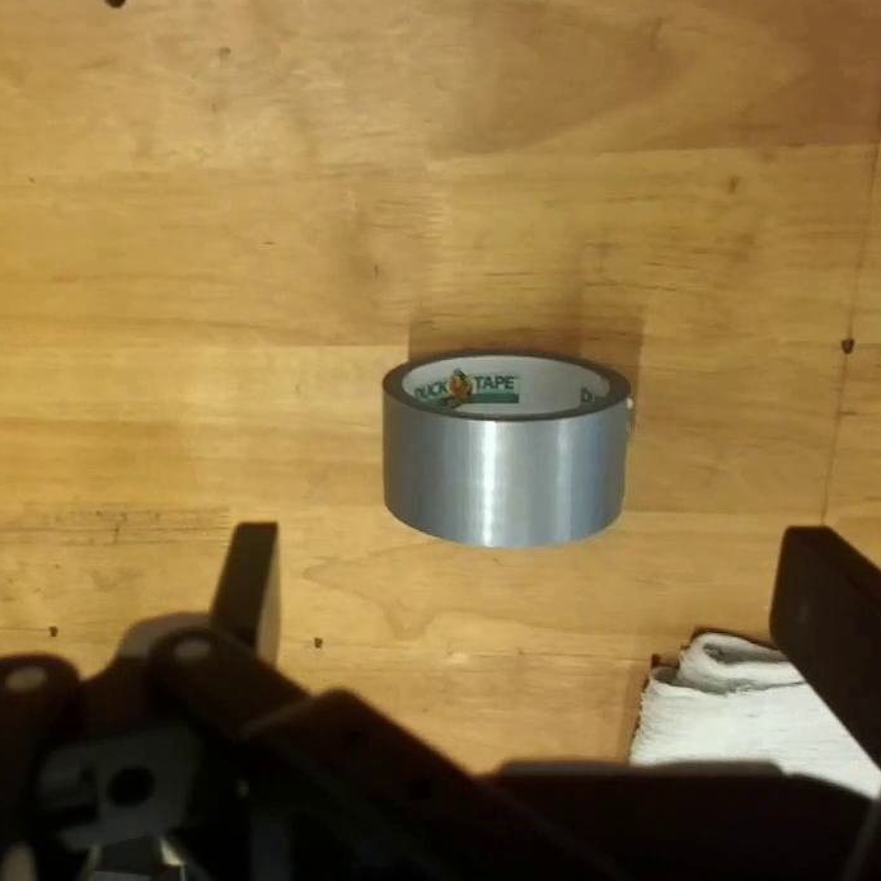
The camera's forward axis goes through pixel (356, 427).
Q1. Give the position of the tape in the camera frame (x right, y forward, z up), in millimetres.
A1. (52, 326, -19)

